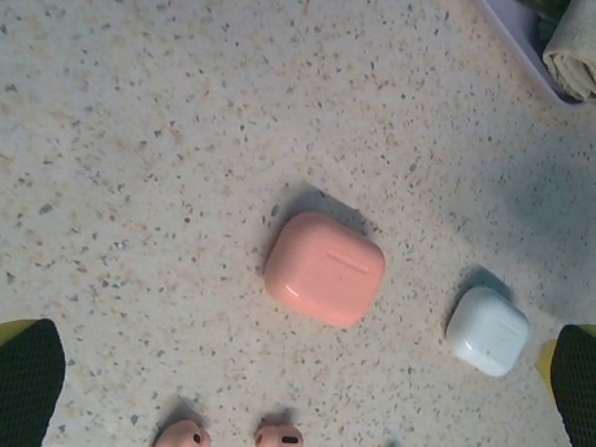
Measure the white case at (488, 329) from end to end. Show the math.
Physical size ≈ 4.5 cm
Opposite edges: (468, 364), (506, 299)
Apparent size = sqrt((506 - 468)^2 + (364 - 299)^2) = 75 px
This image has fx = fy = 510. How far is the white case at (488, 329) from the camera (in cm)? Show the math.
Depth = focal length * physical size / apparent size = 510 * 4.5 / 75 = 30.6 cm
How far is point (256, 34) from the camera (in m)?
0.218
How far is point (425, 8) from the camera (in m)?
0.264
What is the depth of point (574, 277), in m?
0.368
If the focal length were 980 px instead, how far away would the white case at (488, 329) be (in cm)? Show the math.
Depth = focal length * physical size / apparent size = 980 * 4.5 / 75 = 58.8 cm
